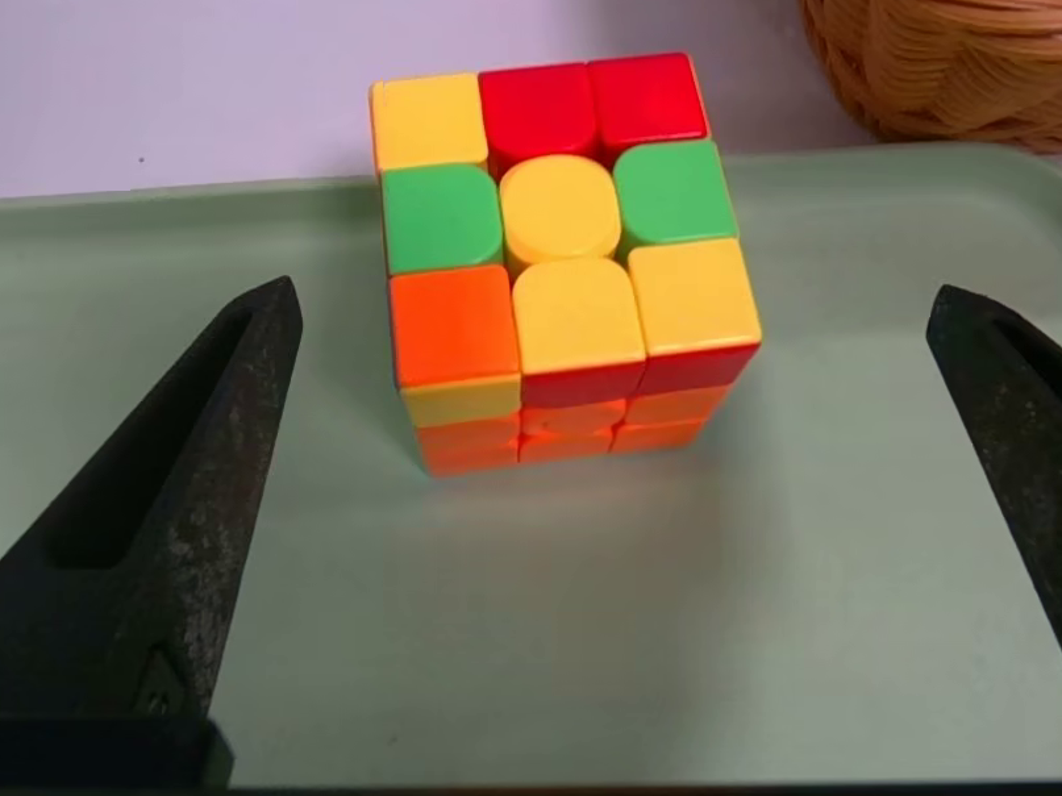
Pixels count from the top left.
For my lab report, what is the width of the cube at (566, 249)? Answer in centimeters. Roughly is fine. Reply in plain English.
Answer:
Just about 2 centimeters.
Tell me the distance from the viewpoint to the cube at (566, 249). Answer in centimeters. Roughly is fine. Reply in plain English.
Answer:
The camera is 13 centimeters from the cube at (566, 249).
